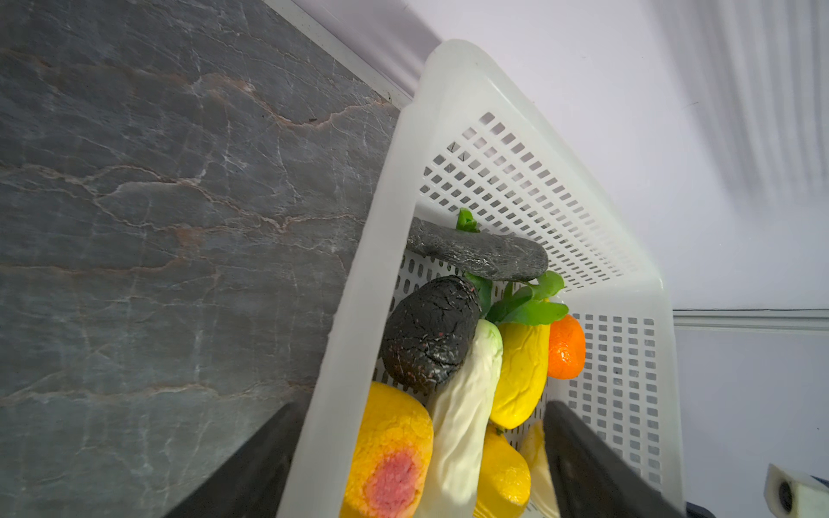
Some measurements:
Q: What are the components, in centimeters, of the vector that starts at the fingertips and ends at the orange ball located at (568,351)? Use camera axes x right, y down, z forward.
A: (14.1, 3.4, 18.1)
